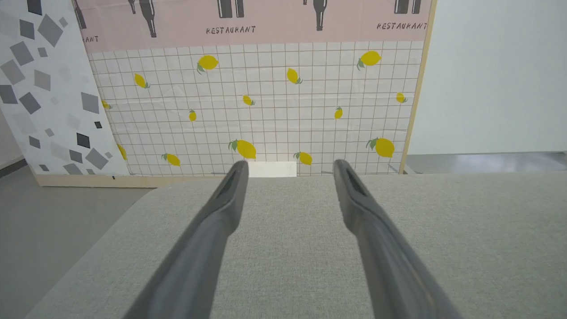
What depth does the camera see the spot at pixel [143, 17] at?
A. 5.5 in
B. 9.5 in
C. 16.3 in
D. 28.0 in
D. 28.0 in

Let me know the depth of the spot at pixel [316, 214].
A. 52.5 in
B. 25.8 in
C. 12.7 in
C. 12.7 in

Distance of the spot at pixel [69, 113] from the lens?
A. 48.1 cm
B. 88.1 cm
B. 88.1 cm

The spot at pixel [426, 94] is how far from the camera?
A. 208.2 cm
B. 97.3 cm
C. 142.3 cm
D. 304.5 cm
B. 97.3 cm

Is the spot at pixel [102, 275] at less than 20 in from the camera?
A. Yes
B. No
A. Yes

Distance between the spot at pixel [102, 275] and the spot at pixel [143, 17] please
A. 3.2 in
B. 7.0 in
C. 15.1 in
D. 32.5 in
D. 32.5 in

